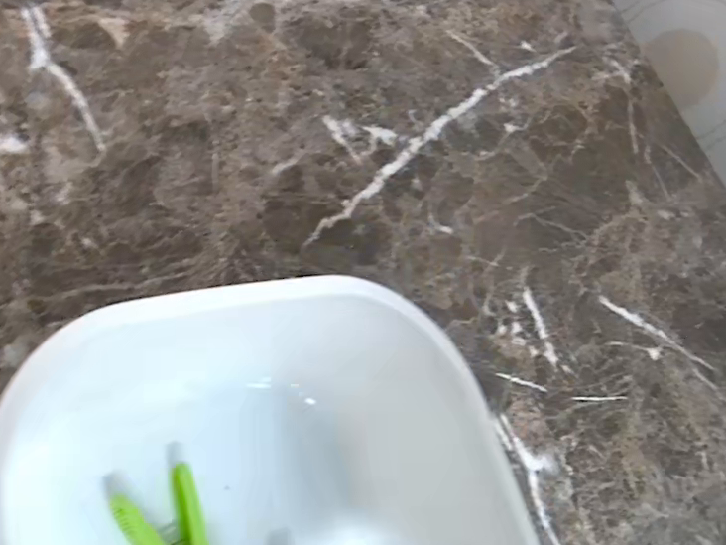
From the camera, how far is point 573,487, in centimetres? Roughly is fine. 35 cm
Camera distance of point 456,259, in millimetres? 362 mm
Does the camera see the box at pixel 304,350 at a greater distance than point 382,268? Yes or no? No
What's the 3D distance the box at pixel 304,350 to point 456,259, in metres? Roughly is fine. 0.13 m
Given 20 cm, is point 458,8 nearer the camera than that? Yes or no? No
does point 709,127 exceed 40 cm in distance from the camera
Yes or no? Yes
